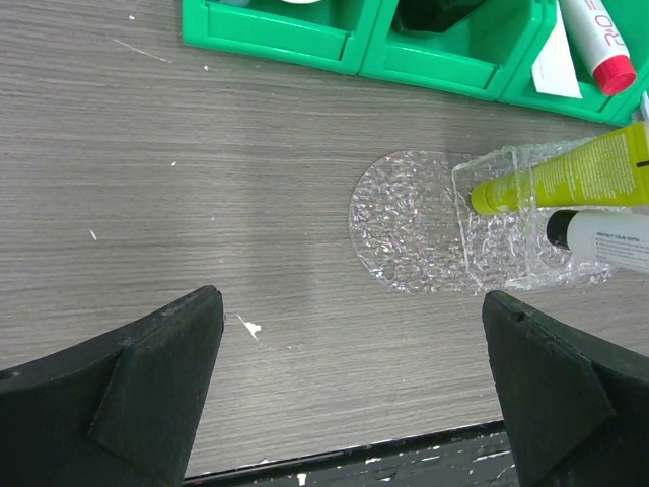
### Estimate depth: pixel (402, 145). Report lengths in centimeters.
35.6 centimeters.

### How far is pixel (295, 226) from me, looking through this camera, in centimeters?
33.2 centimeters.

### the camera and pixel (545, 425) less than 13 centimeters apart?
Yes.

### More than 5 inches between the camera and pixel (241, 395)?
Yes.

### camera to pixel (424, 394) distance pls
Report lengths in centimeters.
35.5 centimeters.

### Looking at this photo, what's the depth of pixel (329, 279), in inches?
13.3 inches.

